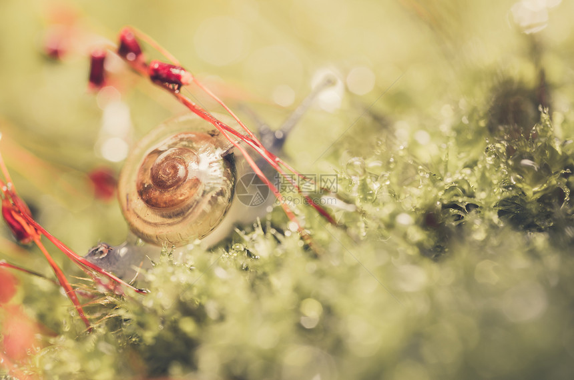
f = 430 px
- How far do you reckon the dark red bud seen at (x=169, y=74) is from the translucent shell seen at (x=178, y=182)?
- About 9 mm
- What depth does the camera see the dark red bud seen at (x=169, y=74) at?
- About 32 mm
